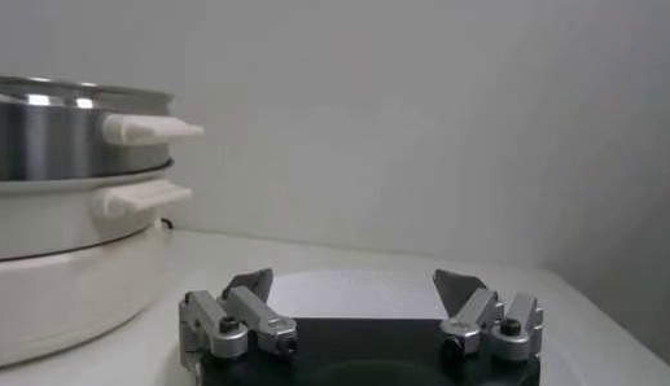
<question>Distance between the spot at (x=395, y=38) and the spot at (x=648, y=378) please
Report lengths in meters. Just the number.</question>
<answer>0.518</answer>
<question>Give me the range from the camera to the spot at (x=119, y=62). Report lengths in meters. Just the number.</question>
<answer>0.707</answer>
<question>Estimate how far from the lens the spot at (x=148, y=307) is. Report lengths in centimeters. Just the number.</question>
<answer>44.3</answer>
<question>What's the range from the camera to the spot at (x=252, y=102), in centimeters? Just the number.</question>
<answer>69.3</answer>
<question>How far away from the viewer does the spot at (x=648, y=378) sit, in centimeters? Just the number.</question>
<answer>40.2</answer>
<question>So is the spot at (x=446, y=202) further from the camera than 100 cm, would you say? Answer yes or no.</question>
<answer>No</answer>
